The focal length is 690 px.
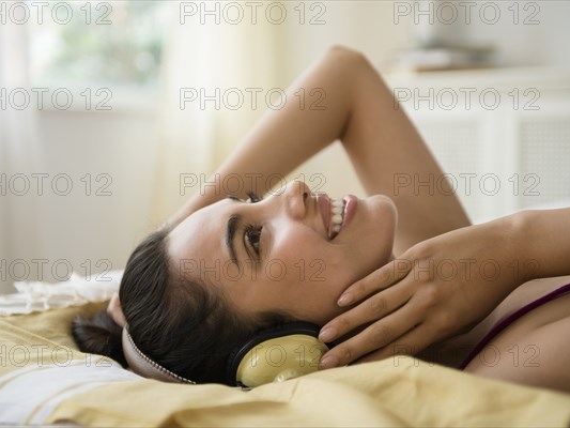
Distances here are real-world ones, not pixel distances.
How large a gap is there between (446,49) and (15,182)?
223cm

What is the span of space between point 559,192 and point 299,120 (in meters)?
2.07

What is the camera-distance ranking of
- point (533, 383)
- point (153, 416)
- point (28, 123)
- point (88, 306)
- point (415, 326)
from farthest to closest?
point (28, 123)
point (88, 306)
point (415, 326)
point (533, 383)
point (153, 416)

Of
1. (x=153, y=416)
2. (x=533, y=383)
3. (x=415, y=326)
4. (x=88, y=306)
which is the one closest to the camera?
(x=153, y=416)

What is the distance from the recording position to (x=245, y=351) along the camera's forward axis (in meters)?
1.06

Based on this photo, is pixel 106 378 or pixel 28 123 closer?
pixel 106 378

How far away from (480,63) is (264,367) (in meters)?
2.98

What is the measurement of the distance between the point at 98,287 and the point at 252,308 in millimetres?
539

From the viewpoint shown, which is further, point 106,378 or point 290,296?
point 290,296

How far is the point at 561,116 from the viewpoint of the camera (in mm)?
3243

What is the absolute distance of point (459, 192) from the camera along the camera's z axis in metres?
3.58

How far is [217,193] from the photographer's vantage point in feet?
5.14

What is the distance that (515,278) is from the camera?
105 cm

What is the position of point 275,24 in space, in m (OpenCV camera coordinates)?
(-0.06, -1.17, 4.26)

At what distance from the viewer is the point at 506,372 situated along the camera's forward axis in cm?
91

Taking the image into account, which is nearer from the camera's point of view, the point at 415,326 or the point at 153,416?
the point at 153,416

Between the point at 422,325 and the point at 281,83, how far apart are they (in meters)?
3.45

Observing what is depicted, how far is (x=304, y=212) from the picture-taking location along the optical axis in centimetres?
116

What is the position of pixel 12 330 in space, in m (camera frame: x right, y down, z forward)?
(-0.48, 0.20, 1.21)

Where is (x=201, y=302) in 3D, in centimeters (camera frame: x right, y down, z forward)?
(-13, 14, 111)

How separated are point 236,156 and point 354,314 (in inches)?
27.7

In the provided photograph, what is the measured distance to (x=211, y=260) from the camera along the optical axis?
3.67 ft

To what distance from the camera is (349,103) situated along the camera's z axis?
68.4 inches
